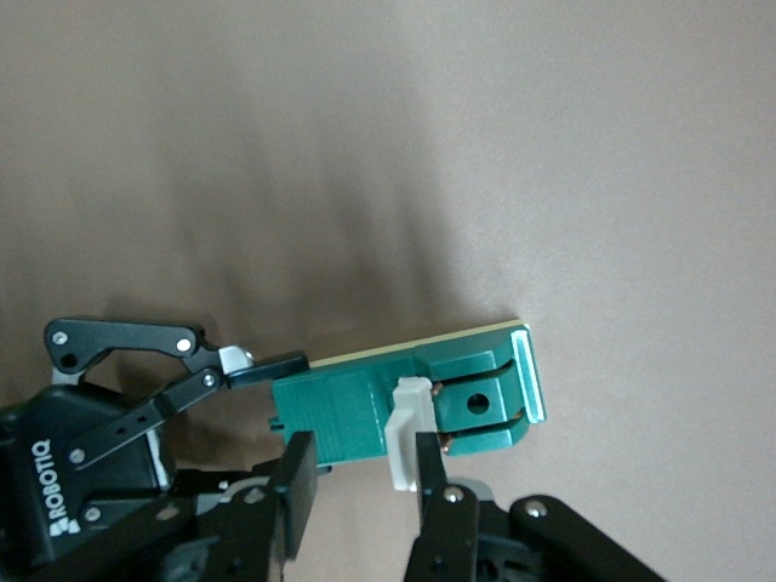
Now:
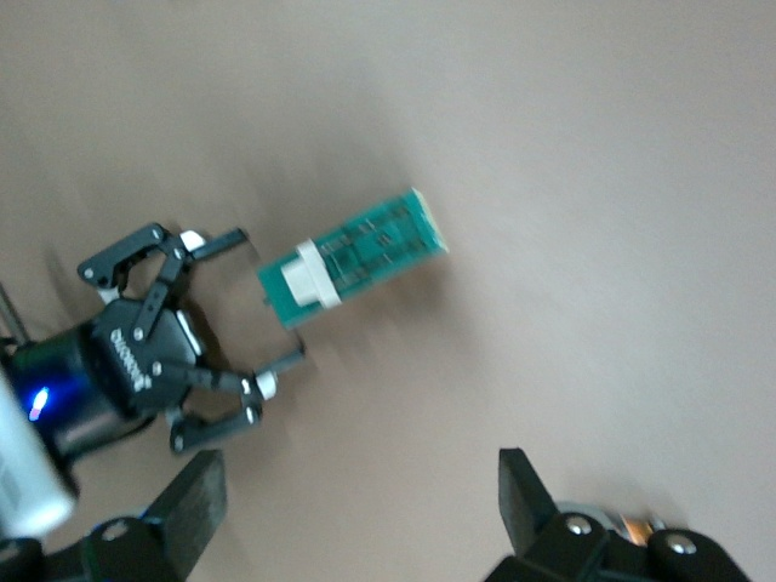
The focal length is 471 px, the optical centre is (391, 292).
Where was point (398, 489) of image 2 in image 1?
out of view
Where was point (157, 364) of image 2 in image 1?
[94, 508]
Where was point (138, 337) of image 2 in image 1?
[76, 460]
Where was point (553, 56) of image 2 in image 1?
[751, 190]
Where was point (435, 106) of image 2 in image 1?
[575, 212]
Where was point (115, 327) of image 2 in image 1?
[43, 438]
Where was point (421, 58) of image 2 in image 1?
[571, 143]
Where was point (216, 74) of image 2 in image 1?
[277, 84]
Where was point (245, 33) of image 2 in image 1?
[333, 39]
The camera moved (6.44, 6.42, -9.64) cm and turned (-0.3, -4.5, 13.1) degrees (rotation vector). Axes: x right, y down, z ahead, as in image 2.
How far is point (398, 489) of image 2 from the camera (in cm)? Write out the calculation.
In image 1: out of view, so can't triangulate
Depth ≈ 34.8 cm
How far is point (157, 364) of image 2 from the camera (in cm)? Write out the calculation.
In image 1: (94, 508)
Lens distortion: small
With the camera's turn undone = (94, 508) rotated by (0.3, 4.5, -13.1) degrees = (197, 551)
Disparity in y = 551 − 364 = 187 px
Pixels from centre = 551 − 292 = 259 px
Depth = (focal length × move down − pixels from centre × move ahead) ÷ disparity = (471 × 6.42 − 259 × (-9.64)) ÷ 187 = (3023.82 − (-2496.76)) ÷ 187 = 5520.58 ÷ 187 = 29.5 cm
